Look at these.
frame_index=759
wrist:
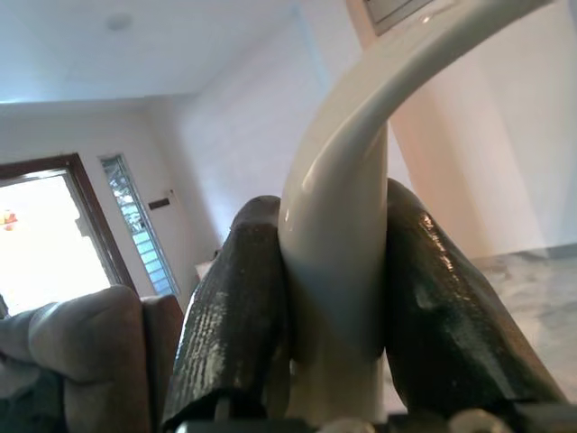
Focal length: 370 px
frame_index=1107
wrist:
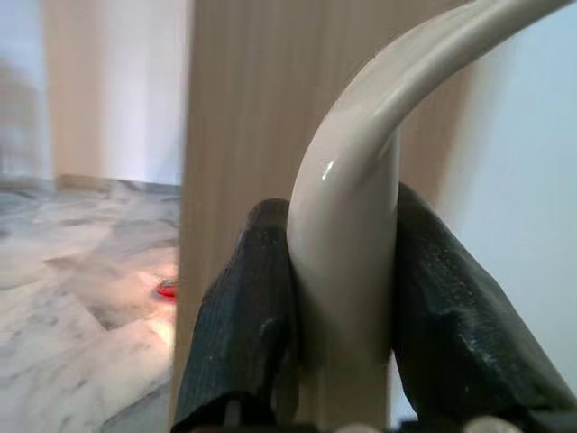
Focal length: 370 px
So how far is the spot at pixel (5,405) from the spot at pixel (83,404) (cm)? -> About 17.7 cm
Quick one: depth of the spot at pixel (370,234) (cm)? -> About 6.0 cm
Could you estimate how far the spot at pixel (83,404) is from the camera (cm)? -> About 94.0 cm
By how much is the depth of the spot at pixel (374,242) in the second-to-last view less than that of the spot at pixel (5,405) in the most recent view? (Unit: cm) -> 85.0 cm
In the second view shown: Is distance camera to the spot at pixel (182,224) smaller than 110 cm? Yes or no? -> Yes
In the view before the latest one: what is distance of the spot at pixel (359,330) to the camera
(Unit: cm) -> About 6.9 cm
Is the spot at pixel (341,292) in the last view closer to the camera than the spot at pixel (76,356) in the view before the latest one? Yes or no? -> Yes
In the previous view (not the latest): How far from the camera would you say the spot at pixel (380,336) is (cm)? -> About 7.0 cm
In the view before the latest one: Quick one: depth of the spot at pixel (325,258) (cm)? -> About 6.5 cm
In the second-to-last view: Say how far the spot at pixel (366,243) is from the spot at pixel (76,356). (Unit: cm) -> About 104.0 cm
